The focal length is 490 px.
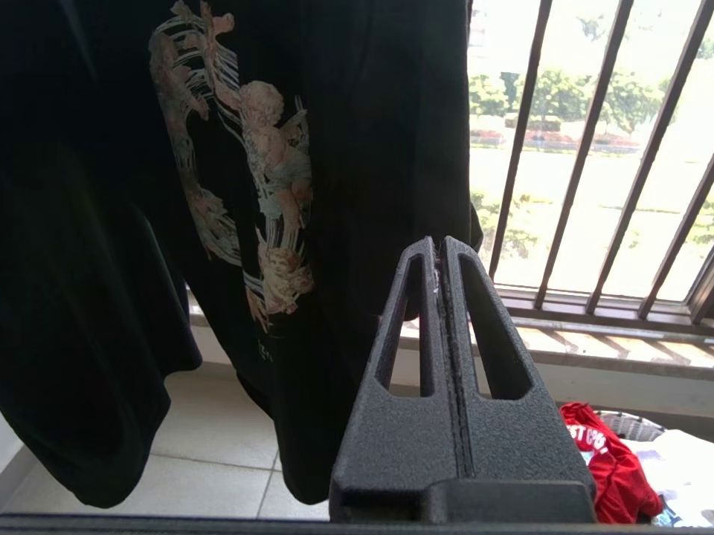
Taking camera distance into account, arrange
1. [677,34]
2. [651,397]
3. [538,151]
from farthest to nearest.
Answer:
[651,397] → [538,151] → [677,34]

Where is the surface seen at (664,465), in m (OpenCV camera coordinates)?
(0.545, 0.352, 0.801)

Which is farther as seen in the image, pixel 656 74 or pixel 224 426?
pixel 224 426

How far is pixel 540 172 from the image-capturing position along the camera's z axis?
96.1 cm

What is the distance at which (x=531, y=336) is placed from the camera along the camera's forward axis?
1.13 m

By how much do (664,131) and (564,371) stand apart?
58.7 cm

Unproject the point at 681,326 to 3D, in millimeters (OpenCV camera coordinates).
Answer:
(774, 141, 1082)

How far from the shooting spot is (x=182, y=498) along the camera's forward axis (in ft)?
3.81

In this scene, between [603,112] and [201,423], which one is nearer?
[603,112]

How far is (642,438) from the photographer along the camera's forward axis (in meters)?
0.89

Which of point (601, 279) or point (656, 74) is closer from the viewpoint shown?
point (656, 74)

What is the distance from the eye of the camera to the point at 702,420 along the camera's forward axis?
1.17m

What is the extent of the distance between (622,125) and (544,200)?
20.6 cm

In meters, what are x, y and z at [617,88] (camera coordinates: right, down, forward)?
(0.466, -0.322, 0.826)

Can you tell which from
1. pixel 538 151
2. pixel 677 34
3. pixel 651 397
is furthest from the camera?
pixel 651 397

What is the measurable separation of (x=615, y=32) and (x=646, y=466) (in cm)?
75.3

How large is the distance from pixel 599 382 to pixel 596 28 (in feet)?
2.63

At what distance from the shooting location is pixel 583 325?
1126mm

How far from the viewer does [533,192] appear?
99.1 centimetres

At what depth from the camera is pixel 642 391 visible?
1.14 metres

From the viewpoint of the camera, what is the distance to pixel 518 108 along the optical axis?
87.8cm

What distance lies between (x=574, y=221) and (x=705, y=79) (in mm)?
347

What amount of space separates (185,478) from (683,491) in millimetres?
1074
